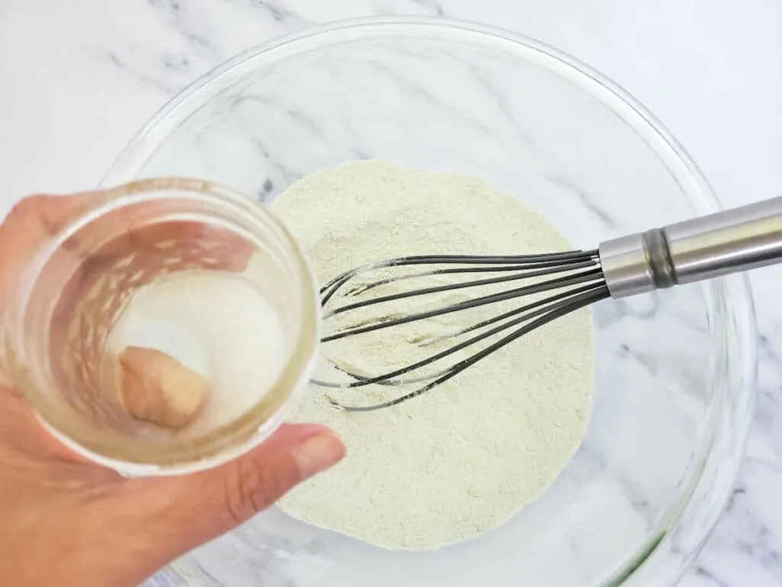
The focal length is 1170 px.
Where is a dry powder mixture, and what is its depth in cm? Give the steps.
Pixel: (459, 418)
Opposite edges: (405, 170), (459, 540)
Size in the image = √((459 − 405)² + (540 − 170)²) = 374 px
Actual size ≈ 16.5 cm
Distance = focal length × actual size ÷ size in the image = 1170 × 16.5 ÷ 374 = 51.6 cm
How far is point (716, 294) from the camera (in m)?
0.508
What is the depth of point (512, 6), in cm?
59.8
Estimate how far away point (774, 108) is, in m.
0.576
